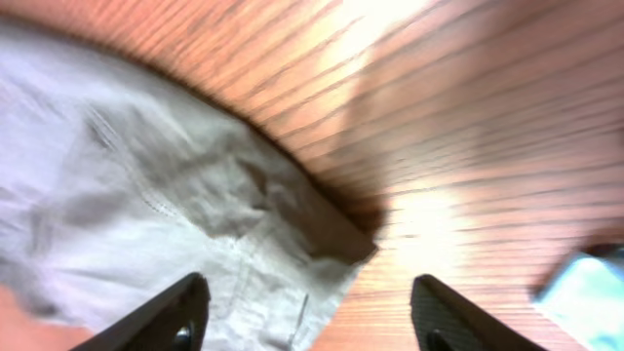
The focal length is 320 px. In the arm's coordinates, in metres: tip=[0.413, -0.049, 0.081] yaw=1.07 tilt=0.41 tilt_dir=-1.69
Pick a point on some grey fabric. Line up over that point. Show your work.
Grey fabric: at (209, 193)
Going straight down, the gripper lands at: (373, 157)
Error right in the picture ≈ -0.087 m
Error up in the picture ≈ -0.029 m
Picture right, in the arm's axes = (cos(yaw), sin(yaw)) = (cos(1.07), sin(1.07)) = (0.480, 0.877)
Picture up, in the arm's axes = (-sin(yaw), cos(yaw)) = (-0.877, 0.480)
Move = error right · picture right + error up · picture up = -0.087 · (0.480, 0.877) + (-0.029) · (-0.877, 0.480) = (-0.016, -0.090) m
Target = tip + move = (0.413, -0.049) + (-0.016, -0.090) = (0.397, -0.139) m
Length of the move = √((-0.016)² + (-0.090)²) = 0.091 m
Lined up before the move (within 0.02 m)? 0.091 ≥ 0.02, so no
